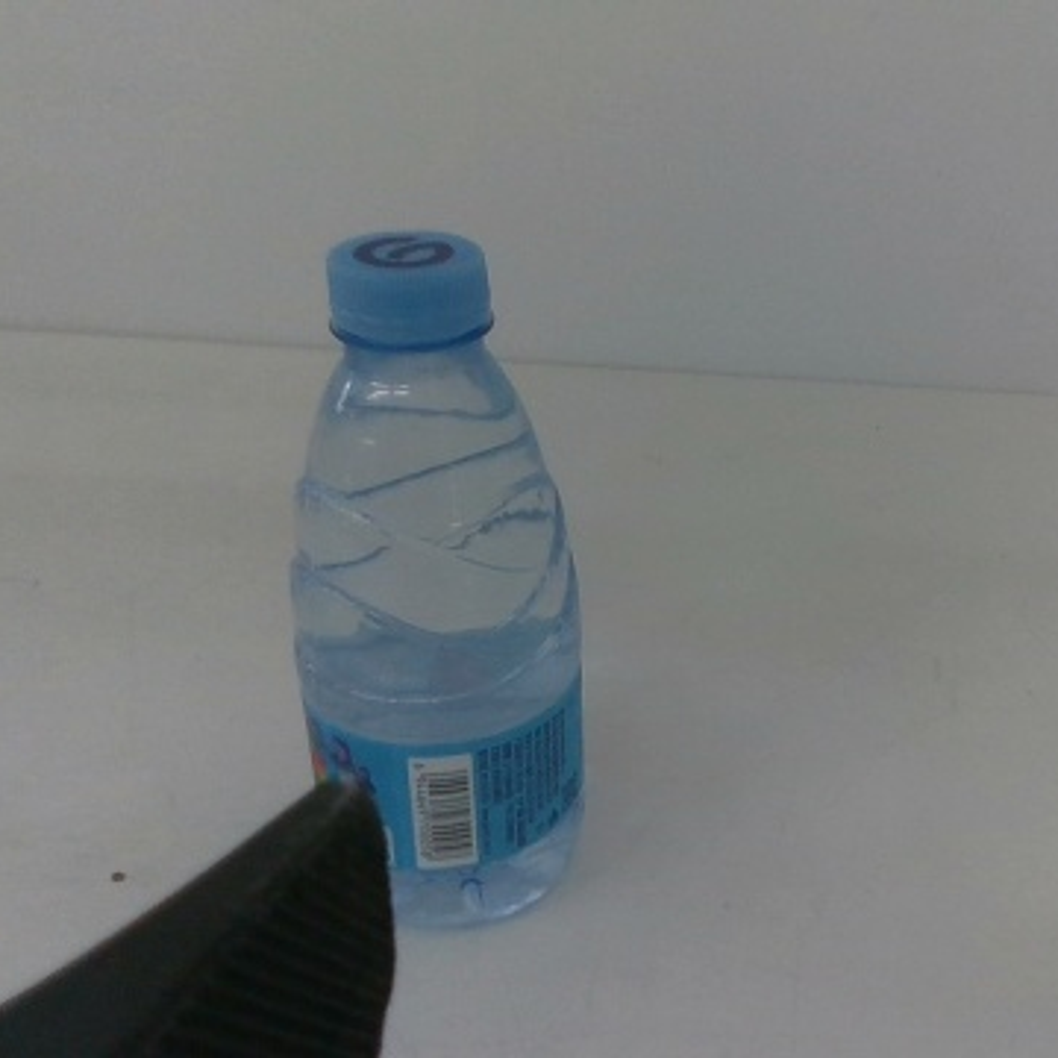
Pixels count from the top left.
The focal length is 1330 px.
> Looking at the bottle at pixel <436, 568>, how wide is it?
6.4 cm
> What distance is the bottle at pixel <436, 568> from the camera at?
28.6 cm
